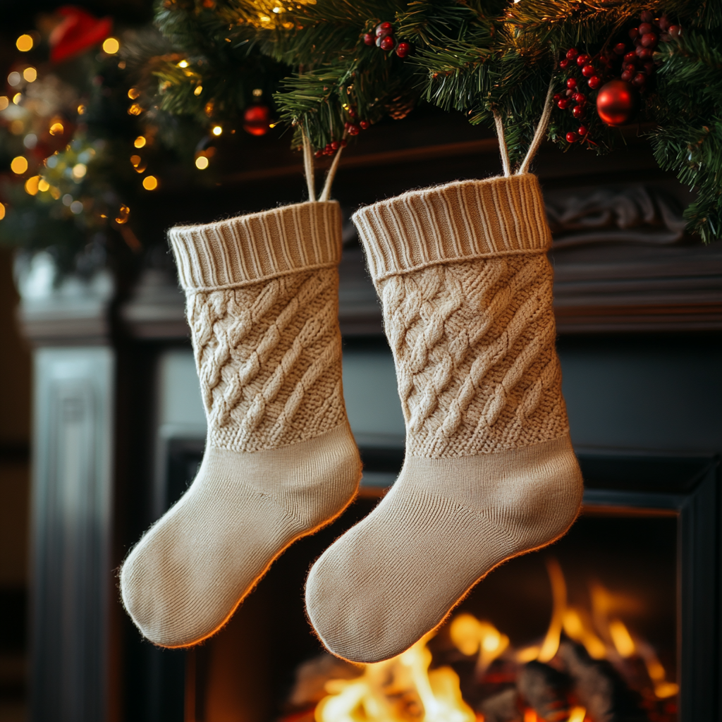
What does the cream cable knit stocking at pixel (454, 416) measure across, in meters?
approx. 0.145 m
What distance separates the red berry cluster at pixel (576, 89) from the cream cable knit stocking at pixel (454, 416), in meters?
approx. 0.300 m
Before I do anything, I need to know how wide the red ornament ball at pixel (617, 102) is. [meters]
approx. 0.035 m
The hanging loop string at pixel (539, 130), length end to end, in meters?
approx. 0.090 m
